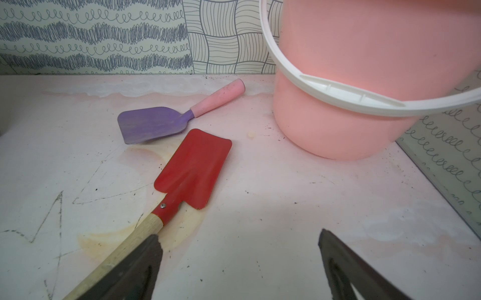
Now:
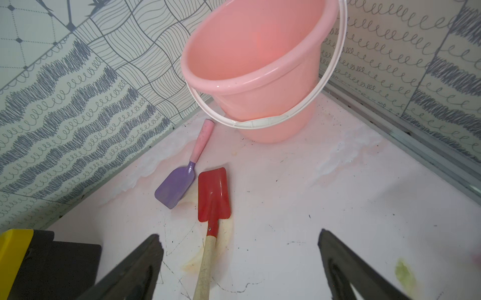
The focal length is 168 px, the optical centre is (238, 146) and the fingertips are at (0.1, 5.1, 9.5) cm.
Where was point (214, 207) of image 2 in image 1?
[187, 181]
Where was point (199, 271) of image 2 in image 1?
[101, 262]
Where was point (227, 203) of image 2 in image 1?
[209, 188]
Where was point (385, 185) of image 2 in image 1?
out of view
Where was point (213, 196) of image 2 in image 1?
[194, 167]
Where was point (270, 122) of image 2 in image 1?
[360, 100]
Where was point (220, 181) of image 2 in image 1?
[216, 155]
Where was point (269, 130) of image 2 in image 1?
[331, 124]
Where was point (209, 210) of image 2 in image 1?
[177, 181]
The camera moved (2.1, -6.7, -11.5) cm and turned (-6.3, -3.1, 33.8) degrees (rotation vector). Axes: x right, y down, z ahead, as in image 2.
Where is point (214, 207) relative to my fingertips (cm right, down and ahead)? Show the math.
Match in image 1: (187, 181)
Lens distortion: small, but non-square pixels can throw off triangulation
Depth ≈ 31.2 cm
Right of the camera ≈ -4.4 cm
Down from the camera ≈ 10.5 cm
Offset = (right, down, depth) - fingertips = (-4.4, 10.5, 31.2) - (0.1, 5.1, 9.5) = (-4.5, 5.4, 21.7) cm
Between the fingers? no
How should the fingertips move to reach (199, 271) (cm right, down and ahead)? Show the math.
Match in image 1: (101, 262)
Lens distortion: small, but non-square pixels can throw off triangulation
Depth ≈ 28.3 cm
Right of the camera ≈ -6.5 cm
Down from the camera ≈ 19.6 cm
Offset = (right, down, depth) - fingertips = (-6.5, 19.6, 28.3) - (0.1, 5.1, 9.5) = (-6.6, 14.5, 18.8) cm
Between the fingers? no
